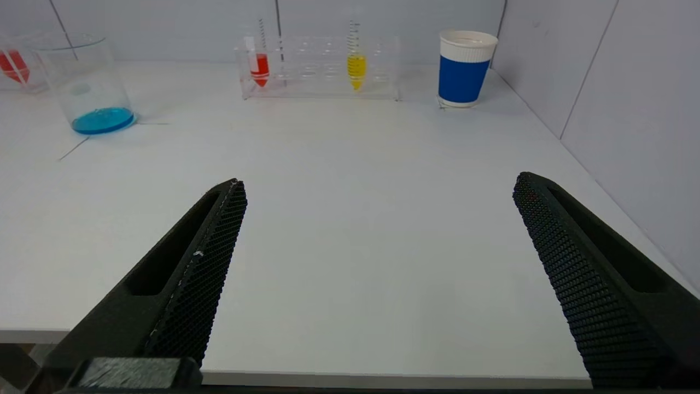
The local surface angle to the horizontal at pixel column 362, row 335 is 0°.
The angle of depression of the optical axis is 38°.
